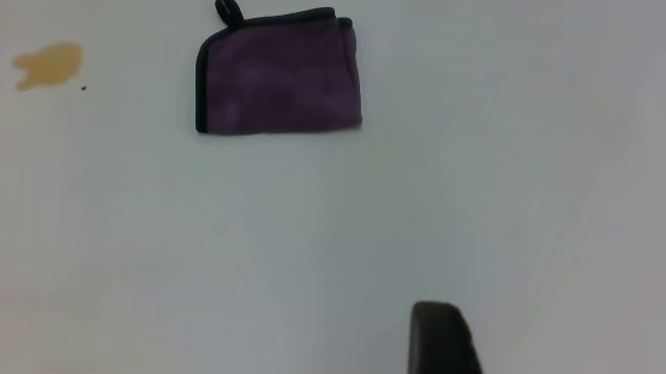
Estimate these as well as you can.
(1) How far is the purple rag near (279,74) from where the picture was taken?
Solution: Approx. 575 millimeters.
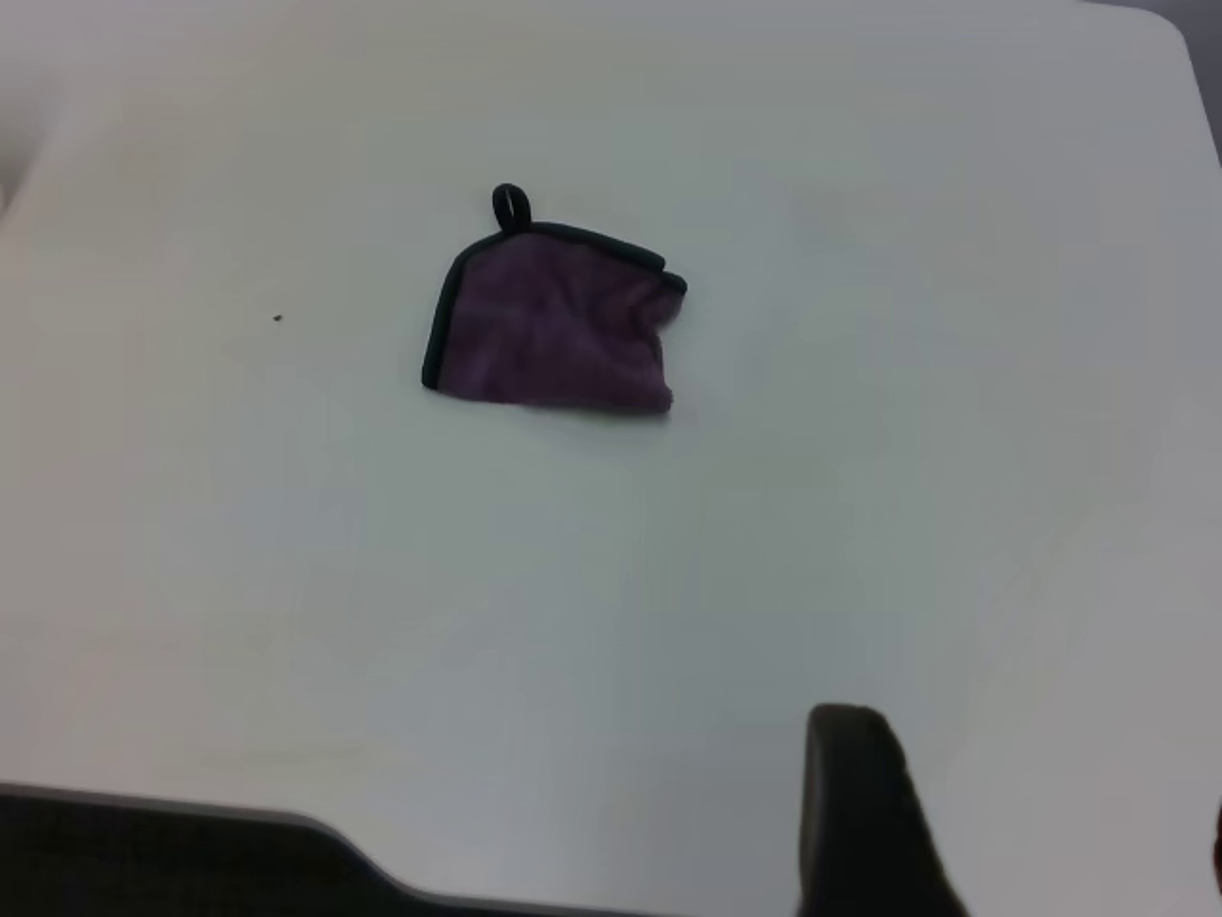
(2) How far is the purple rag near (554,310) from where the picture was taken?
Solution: Approx. 576 millimeters.
